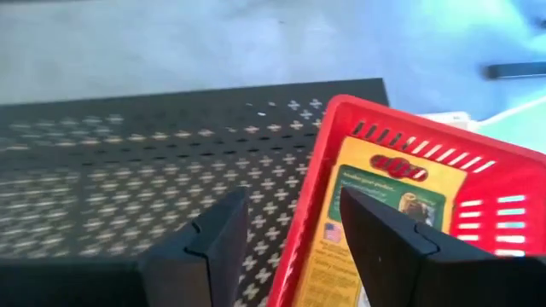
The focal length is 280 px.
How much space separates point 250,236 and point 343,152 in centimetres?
7.8

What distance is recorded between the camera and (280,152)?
0.19 metres

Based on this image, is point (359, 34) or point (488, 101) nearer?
point (488, 101)

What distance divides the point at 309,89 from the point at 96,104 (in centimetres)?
15.7

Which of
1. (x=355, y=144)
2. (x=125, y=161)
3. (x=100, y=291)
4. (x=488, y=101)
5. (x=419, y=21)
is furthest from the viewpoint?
(x=419, y=21)

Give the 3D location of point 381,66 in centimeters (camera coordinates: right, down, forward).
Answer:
(55.3, -42.6, 138.7)

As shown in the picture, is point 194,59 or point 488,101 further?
point 194,59

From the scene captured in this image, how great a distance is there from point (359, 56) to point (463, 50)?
44.6 centimetres

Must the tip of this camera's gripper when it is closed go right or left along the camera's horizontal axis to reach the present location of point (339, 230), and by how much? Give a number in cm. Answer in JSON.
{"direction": "right", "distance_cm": 2.7}

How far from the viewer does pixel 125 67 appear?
135.0 cm

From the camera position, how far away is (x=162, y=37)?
1413 mm

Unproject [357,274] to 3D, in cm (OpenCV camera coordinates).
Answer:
(4.5, 6.6, 14.7)

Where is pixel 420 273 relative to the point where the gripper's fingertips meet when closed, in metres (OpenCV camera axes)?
(0.022, 0.008, -0.050)

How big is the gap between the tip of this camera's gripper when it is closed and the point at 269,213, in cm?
7.3

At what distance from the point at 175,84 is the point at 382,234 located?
54.56 inches

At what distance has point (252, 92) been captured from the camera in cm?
20.6

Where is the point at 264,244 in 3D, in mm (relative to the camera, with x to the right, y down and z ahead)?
(-4, 58, 172)

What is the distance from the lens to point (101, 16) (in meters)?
1.45

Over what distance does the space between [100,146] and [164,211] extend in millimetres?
67

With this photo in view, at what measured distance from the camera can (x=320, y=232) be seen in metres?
0.15

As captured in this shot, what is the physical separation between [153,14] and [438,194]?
1669 mm

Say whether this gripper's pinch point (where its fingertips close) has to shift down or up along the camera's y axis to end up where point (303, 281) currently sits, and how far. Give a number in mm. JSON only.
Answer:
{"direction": "down", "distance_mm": 51}

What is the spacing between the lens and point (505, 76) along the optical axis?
45.70 inches

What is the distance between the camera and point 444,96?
113.9cm

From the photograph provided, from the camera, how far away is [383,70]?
4.532 ft

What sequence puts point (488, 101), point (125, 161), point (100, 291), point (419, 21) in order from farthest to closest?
1. point (419, 21)
2. point (488, 101)
3. point (125, 161)
4. point (100, 291)

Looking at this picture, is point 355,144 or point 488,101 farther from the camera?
point 488,101
